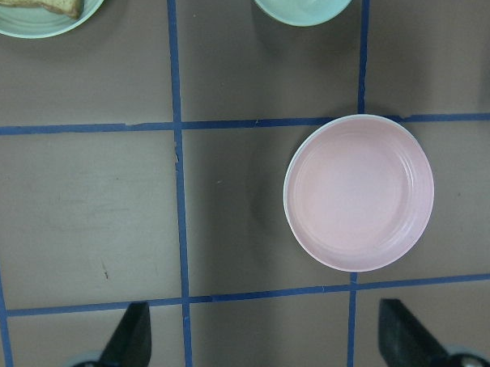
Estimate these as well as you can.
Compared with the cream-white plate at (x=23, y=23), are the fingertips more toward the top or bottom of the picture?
Bottom

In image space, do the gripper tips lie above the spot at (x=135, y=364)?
Yes

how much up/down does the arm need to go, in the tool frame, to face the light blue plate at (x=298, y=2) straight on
Up: 23 cm

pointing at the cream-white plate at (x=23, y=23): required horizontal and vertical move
Left: 25 cm, up: 20 cm

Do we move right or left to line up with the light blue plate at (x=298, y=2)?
Right

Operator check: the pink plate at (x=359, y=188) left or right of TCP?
Right

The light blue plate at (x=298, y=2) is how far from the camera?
46 cm

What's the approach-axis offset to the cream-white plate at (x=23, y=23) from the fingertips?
29 cm

